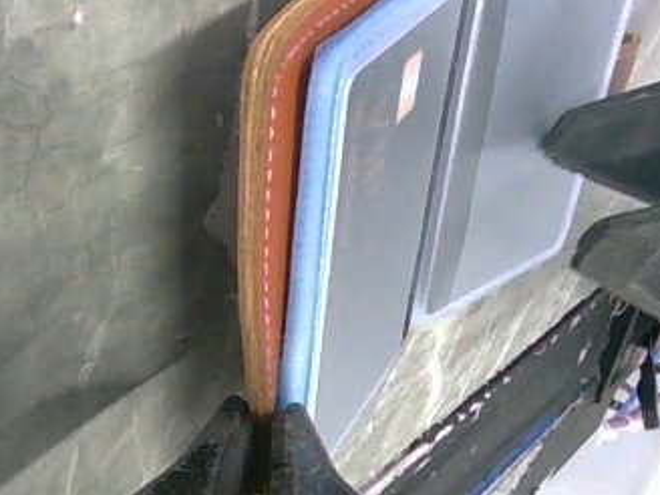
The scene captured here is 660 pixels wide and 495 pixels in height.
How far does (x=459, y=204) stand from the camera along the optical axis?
19.3 cm

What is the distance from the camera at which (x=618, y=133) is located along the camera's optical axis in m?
0.208

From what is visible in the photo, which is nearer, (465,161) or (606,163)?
(465,161)

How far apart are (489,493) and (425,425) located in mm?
102

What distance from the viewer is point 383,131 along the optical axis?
142 millimetres

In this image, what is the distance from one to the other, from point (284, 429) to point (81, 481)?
0.048m

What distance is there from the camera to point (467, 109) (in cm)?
17.7

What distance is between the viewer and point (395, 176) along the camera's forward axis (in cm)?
15.3

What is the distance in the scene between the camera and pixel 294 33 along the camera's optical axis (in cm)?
11.6

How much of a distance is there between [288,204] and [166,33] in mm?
30

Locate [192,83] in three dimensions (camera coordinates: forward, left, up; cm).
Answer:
(13.2, 2.1, 2.5)

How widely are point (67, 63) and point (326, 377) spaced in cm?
7.0

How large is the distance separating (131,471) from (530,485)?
298 mm

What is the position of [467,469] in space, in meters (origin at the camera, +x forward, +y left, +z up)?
(0.333, -0.053, -0.086)

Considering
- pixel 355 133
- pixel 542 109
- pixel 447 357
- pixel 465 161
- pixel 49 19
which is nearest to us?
pixel 49 19

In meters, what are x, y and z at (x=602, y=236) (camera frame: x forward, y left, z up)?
(0.173, -0.054, 0.002)

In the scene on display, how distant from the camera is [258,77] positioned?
0.376 feet

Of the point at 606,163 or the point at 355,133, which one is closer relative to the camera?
the point at 355,133

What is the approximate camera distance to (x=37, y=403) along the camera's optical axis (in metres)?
0.133

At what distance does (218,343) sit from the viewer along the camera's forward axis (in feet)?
0.547

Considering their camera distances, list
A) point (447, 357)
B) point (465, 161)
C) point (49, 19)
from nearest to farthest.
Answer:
point (49, 19)
point (465, 161)
point (447, 357)

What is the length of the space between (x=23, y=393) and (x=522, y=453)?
28.9 cm
